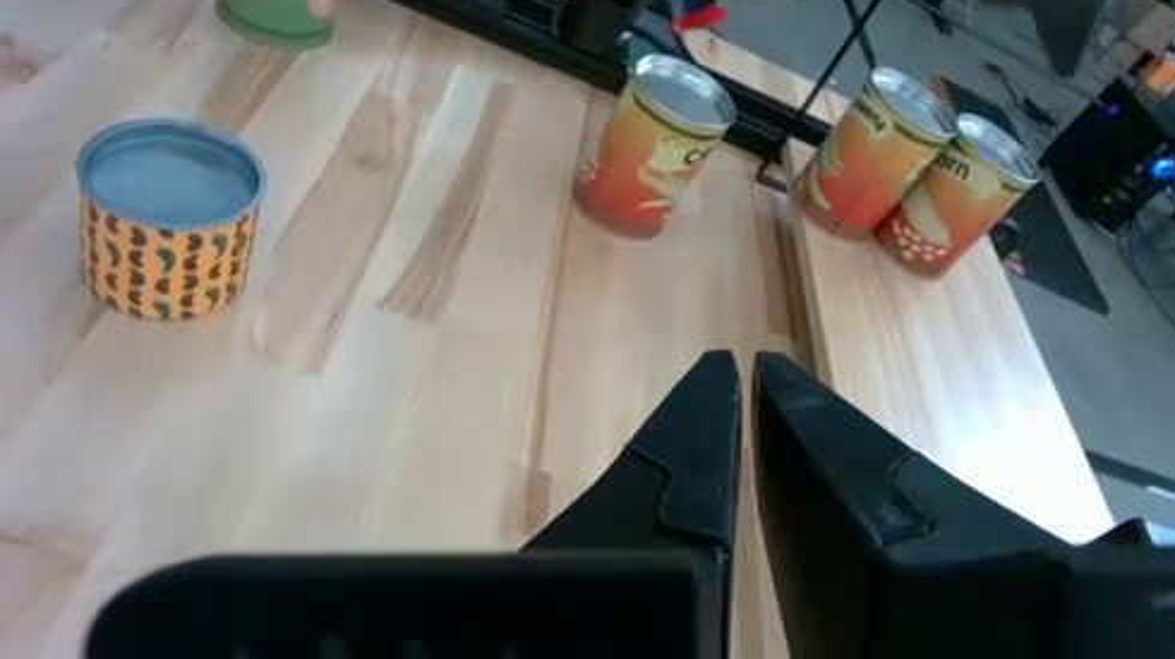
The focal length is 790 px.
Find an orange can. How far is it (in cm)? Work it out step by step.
Location: (895, 125)
Edge pixels: (822, 228), (924, 88)
Size in the image = sqrt((924 - 822)**2 + (228 - 88)**2) = 173 px
Actual size ~ 11.2 cm
Distance = focal length * actual size / size in the image = 790 * 11.2 / 173 = 51.1 cm
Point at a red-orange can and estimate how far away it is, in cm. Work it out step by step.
Location: (655, 142)
Edge pixels: (607, 226), (698, 67)
Size in the image = sqrt((698 - 607)**2 + (226 - 67)**2) = 183 px
Actual size ~ 11.3 cm
Distance = focal length * actual size / size in the image = 790 * 11.3 / 183 = 48.8 cm
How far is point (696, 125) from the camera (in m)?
0.454
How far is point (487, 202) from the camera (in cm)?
46.9
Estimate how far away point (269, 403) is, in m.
0.323
